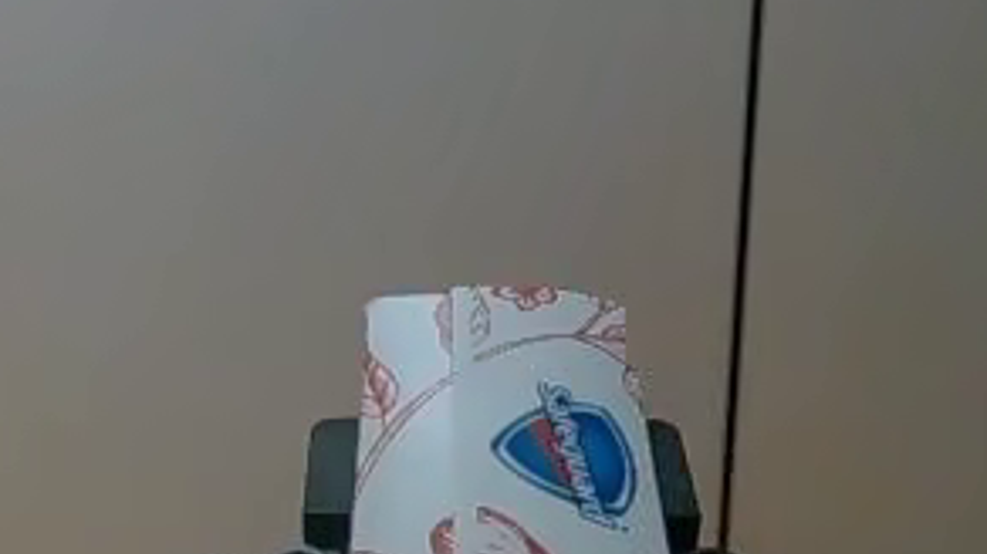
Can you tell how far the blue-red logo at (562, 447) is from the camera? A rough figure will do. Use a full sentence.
From the viewpoint of this photo, the blue-red logo at (562, 447) is 0.15 meters away.
